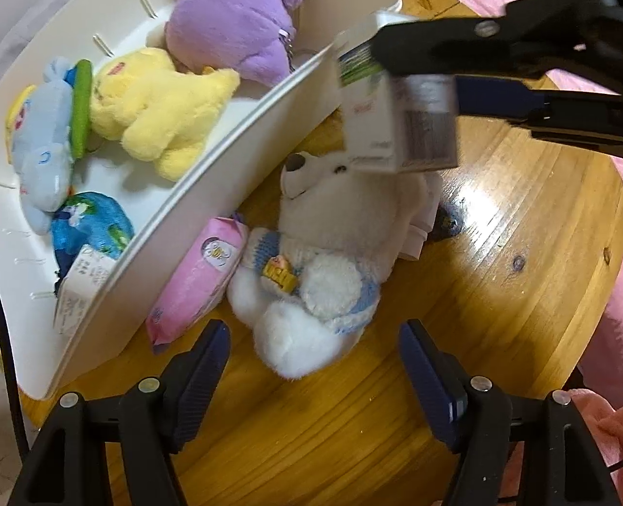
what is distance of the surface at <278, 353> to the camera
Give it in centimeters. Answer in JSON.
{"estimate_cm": 11.5}
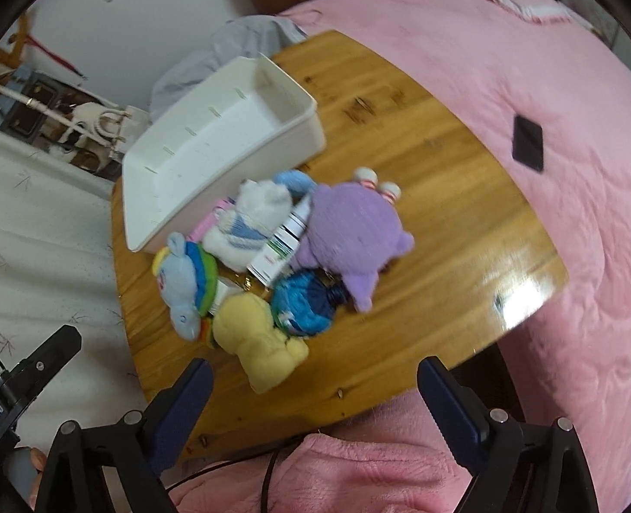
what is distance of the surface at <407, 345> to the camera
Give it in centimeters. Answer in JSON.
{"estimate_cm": 26.0}
